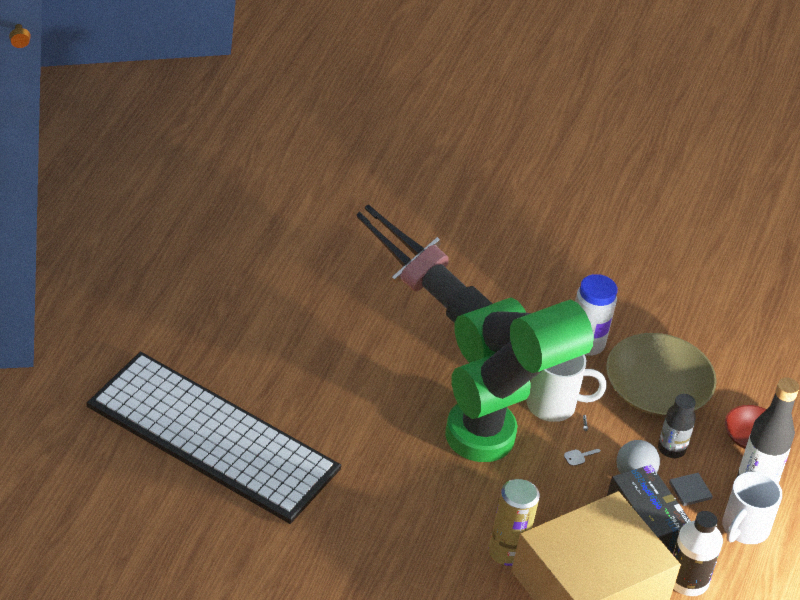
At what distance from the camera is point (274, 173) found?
4126mm

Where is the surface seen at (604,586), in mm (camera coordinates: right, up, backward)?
(278, -390, -3500)

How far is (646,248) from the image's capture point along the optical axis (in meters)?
4.105

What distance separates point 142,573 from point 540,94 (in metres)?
1.236

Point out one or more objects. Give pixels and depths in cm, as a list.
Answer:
- bowl (659, 372): 390.9 cm
- ball (637, 456): 370.9 cm

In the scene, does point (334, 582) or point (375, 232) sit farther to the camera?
point (375, 232)

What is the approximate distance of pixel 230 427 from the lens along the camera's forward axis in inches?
146.17

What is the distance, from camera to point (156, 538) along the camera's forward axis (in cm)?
357.5

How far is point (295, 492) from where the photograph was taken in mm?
3641

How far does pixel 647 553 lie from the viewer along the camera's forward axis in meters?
3.549

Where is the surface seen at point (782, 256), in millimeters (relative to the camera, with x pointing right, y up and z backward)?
(614, 70, -4129)

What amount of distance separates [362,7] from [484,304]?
882mm

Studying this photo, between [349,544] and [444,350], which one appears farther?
[444,350]

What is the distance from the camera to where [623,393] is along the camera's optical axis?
3856 millimetres

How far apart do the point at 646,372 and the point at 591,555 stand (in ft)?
1.496

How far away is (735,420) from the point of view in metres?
3.847

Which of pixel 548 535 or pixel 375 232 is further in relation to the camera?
pixel 375 232

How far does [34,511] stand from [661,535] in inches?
34.45
